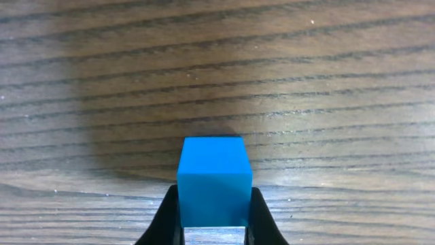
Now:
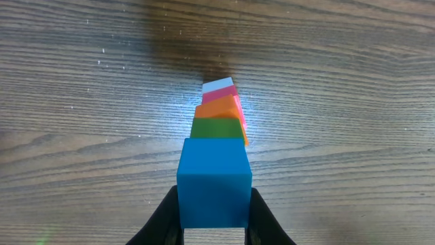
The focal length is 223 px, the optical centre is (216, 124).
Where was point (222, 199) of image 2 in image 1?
moved
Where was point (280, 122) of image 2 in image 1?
out of view
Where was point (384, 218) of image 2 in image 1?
out of view
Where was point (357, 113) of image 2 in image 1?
out of view
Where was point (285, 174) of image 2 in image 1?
out of view
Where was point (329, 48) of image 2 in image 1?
out of view
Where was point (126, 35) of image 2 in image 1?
out of view
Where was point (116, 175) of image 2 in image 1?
out of view
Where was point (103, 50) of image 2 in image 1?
out of view
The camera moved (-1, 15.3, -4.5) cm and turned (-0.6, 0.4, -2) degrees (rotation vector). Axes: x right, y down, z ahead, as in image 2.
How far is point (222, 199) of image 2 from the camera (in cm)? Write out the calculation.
In image 1: it moved, so can't triangulate
Depth ≈ 7.8 cm
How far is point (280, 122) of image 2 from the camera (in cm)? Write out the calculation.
In image 1: out of view, so can't triangulate
Depth ≈ 21.1 cm
